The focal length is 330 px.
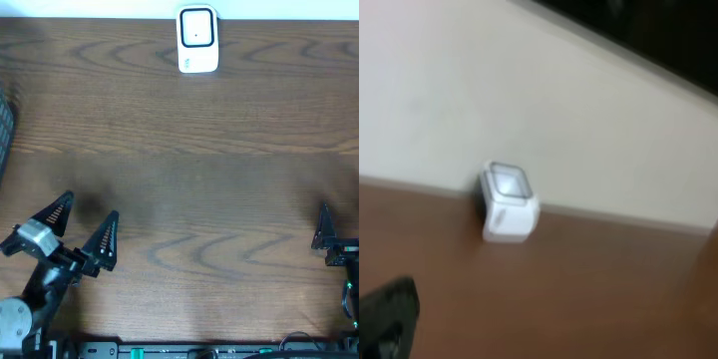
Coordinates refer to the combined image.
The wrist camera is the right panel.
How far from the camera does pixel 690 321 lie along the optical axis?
501 mm

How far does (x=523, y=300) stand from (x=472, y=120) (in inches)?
13.29

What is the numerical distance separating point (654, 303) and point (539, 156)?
35.8 centimetres

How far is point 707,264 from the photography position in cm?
75.4

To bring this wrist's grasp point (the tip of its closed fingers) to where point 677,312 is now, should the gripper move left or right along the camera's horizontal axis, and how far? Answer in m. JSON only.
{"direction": "right", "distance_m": 0.221}

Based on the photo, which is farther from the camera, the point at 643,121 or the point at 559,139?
the point at 643,121

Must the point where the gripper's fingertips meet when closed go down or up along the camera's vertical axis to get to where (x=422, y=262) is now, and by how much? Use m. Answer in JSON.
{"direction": "down", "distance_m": 0.070}

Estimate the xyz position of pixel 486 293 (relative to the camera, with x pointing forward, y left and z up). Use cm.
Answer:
(40.5, 6.3, -14.0)

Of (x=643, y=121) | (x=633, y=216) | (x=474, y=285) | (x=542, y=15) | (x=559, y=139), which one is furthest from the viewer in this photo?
(x=633, y=216)

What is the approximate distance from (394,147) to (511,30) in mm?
282

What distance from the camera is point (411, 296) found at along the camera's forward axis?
0.098 meters

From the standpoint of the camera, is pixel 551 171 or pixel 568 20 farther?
pixel 551 171

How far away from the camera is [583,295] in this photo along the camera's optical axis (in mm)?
470

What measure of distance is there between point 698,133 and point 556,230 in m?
0.492

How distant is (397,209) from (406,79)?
8.14 inches

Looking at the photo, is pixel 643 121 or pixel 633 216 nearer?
pixel 643 121

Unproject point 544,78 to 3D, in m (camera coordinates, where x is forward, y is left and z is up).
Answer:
(0.619, -0.014, 0.193)

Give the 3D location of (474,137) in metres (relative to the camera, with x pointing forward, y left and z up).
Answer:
(0.618, 0.118, 0.079)

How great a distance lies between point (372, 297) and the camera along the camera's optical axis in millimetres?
83

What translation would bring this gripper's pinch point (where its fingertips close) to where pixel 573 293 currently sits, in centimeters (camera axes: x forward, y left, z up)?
(37.2, -4.2, -13.2)

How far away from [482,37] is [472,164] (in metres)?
0.228

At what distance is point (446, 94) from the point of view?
570 mm

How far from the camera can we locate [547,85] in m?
0.626

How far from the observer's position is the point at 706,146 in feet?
2.821

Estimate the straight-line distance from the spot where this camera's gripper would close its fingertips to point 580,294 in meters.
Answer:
0.403

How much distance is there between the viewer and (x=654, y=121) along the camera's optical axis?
75.6cm

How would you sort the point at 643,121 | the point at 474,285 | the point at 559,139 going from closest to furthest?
1. the point at 474,285
2. the point at 559,139
3. the point at 643,121
